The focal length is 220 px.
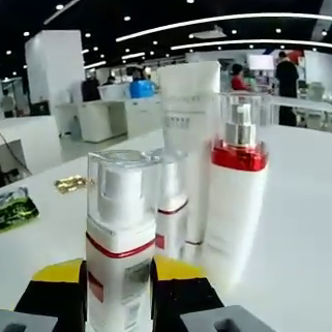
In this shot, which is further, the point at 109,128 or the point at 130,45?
the point at 130,45

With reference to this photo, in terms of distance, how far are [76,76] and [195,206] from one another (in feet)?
15.258

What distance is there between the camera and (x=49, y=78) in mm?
3611

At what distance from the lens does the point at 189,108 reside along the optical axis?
157mm

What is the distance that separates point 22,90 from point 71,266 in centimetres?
578.4

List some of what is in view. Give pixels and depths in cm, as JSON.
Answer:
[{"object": "small pump bottle", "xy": [119, 252], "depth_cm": 8.7}, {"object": "red-collared bottle", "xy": [236, 199], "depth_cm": 14.0}, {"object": "tall tube", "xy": [190, 143], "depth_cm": 16.1}]

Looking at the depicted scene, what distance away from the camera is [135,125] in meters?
3.114

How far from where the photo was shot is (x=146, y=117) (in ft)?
9.763

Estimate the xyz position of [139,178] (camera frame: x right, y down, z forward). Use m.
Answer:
(-0.010, 0.005, 0.088)

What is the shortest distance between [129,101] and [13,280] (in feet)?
9.892

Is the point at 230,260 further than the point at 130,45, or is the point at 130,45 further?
the point at 130,45

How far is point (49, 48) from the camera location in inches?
137.59

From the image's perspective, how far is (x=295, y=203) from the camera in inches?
12.24

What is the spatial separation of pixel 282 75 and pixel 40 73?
475.8cm

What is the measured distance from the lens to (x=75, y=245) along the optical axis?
24.2 cm

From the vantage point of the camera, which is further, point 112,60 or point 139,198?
point 112,60

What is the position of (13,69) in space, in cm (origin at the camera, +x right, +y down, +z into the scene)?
(-371.4, -249.7, 413.5)

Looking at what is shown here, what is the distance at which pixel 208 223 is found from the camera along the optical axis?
0.160 m
